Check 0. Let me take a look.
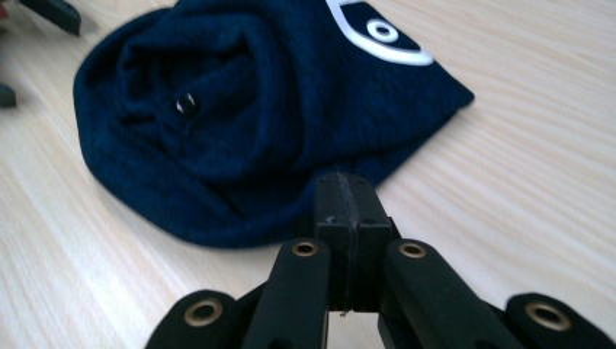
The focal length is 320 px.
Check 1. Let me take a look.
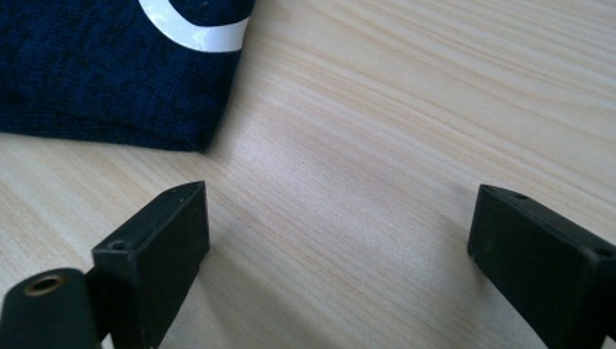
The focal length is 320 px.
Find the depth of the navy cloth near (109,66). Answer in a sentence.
The navy cloth near (109,66) has a depth from the camera of 0.123 m.
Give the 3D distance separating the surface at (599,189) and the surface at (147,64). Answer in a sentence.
The actual distance between the surface at (599,189) and the surface at (147,64) is close to 0.178 m.
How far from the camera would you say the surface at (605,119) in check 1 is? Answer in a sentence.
The distance between the lens and the surface at (605,119) in check 1 is 0.129 m.
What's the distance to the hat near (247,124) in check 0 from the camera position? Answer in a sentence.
In camera coordinates, the hat near (247,124) in check 0 has a depth of 0.185 m.
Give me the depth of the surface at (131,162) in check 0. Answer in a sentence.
From the lens, the surface at (131,162) in check 0 is about 0.182 m away.
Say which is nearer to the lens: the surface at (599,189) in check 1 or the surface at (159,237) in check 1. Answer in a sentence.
In the comparison between the surface at (599,189) in check 1 and the surface at (159,237) in check 1, the closer to the camera is the surface at (159,237) in check 1.
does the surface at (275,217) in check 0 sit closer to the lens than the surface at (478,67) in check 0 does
Yes.
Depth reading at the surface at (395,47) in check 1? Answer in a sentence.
The surface at (395,47) in check 1 has a depth from the camera of 0.149 m.
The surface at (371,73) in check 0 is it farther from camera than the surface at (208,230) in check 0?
Yes.
